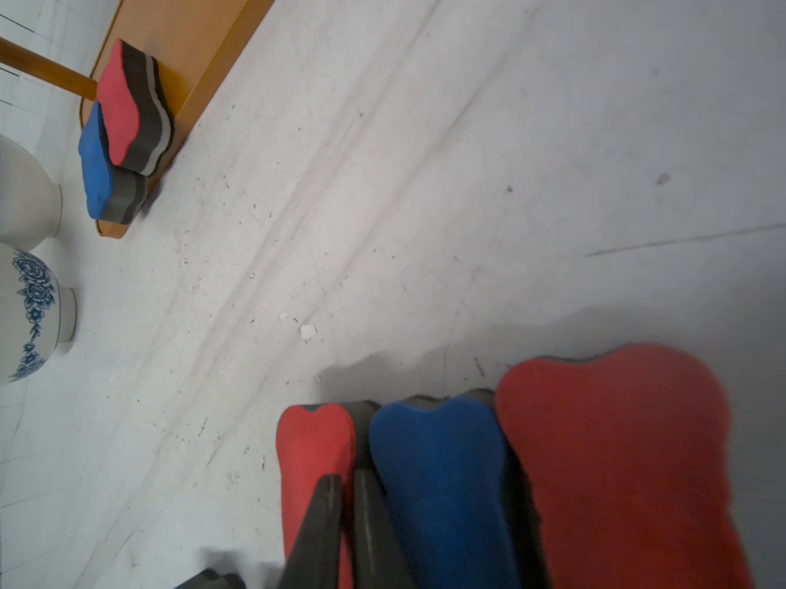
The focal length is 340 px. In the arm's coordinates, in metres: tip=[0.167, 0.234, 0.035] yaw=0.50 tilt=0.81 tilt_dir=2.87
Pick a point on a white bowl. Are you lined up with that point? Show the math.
White bowl: pixel (21, 306)
Going straight down, the gripper lands at: (391, 464)
Gap right in the image ≈ -0.293 m
Gap up in the image ≈ 0.055 m
Image right, in the arm's axes = (cos(yaw), sin(yaw)) = (cos(0.50), sin(0.50)) = (0.878, 0.479)
Image up, in the arm's axes = (-sin(yaw), cos(yaw)) = (-0.479, 0.878)
Move = gap right × image right + gap up × image up = -0.293 × (0.878, 0.479) + 0.055 × (-0.479, 0.878) = (-0.284, -0.092) m
New position = tip + move = (0.167, 0.234) + (-0.284, -0.092) = (-0.117, 0.142) m
Distance to move = √((-0.284)² + (-0.092)²) = 0.299 m
Lined up (within 0.02 m)? 0.299 ≥ 0.02, so no
